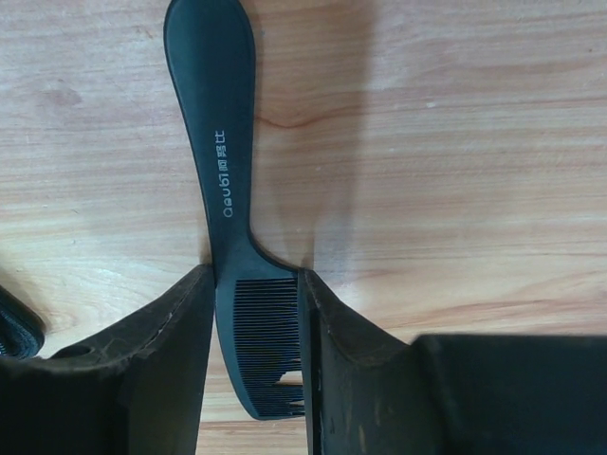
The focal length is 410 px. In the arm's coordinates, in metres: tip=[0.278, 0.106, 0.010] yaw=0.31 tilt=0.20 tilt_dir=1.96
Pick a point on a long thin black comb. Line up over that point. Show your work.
Long thin black comb: at (209, 42)
Where the gripper would land: (254, 274)
Gap right in the picture ≈ -0.007 m
Gap up in the picture ≈ 0.082 m
Picture right, in the arm's axes = (cos(yaw), sin(yaw)) = (cos(0.31), sin(0.31)) = (0.952, 0.305)
Picture up, in the arm's axes = (-sin(yaw), cos(yaw)) = (-0.305, 0.952)
Move = gap right · picture right + gap up · picture up = -0.007 · (0.952, 0.305) + 0.082 · (-0.305, 0.952) = (-0.032, 0.076) m
Goal = tip + move = (0.278, 0.106) + (-0.032, 0.076) = (0.246, 0.182) m
Distance to move = √((-0.032)² + 0.076²) = 0.082 m
Lined up before the move (within 0.02 m)? 0.082 ≥ 0.02, so no
